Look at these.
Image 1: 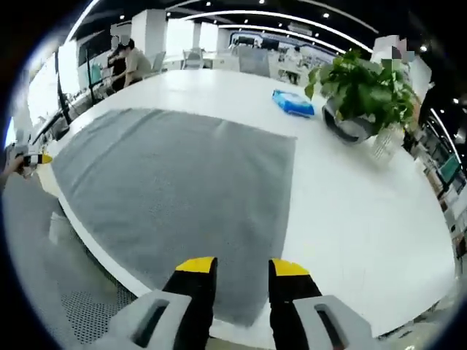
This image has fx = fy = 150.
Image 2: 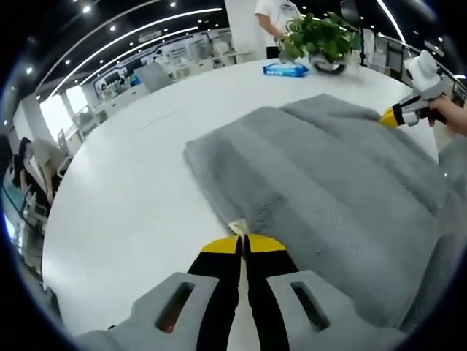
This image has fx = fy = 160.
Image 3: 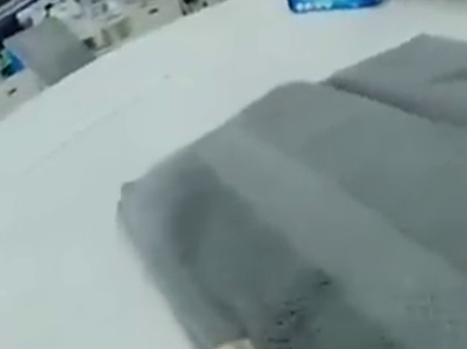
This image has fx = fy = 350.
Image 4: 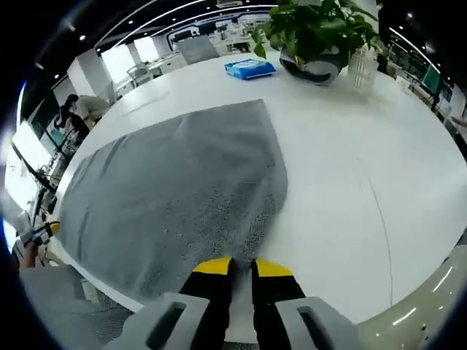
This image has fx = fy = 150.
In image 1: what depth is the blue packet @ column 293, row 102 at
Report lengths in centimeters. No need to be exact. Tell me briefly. Somewhere near 41 centimetres.
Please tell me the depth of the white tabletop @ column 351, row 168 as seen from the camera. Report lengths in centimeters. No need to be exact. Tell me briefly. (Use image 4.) Maybe 16 centimetres.
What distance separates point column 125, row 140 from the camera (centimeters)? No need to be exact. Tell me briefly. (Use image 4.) Maybe 31 centimetres.
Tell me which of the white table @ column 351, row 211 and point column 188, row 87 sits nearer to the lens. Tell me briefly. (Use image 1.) The white table @ column 351, row 211, I think.
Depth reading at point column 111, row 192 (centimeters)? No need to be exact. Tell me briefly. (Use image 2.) 19 centimetres or so.
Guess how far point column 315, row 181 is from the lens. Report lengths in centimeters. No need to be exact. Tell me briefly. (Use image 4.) Roughly 16 centimetres from the viewpoint.
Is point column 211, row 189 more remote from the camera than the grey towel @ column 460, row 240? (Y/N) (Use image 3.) Y
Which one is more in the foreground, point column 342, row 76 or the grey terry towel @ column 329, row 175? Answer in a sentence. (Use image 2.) The grey terry towel @ column 329, row 175 is closer.
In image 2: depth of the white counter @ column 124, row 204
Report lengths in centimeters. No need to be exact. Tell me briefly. About 17 centimetres from the camera.
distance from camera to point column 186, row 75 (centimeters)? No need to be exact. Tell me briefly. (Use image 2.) About 222 centimetres.
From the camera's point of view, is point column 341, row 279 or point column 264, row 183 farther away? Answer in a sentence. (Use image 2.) Point column 264, row 183 is the more distant one.
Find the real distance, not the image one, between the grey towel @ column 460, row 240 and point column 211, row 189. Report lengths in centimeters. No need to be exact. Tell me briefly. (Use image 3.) Just about 13 centimetres.
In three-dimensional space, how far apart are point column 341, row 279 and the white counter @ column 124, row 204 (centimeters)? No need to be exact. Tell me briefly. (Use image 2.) 26 centimetres
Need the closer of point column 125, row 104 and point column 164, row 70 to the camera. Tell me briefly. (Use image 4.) Point column 125, row 104, it seems.
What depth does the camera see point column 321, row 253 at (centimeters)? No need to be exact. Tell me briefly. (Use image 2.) Somewhere near 9 centimetres.
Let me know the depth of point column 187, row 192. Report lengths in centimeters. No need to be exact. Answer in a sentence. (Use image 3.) It's roughly 20 centimetres from the lens.
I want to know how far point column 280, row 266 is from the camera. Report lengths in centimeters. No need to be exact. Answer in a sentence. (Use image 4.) I'd estimate 9 centimetres.
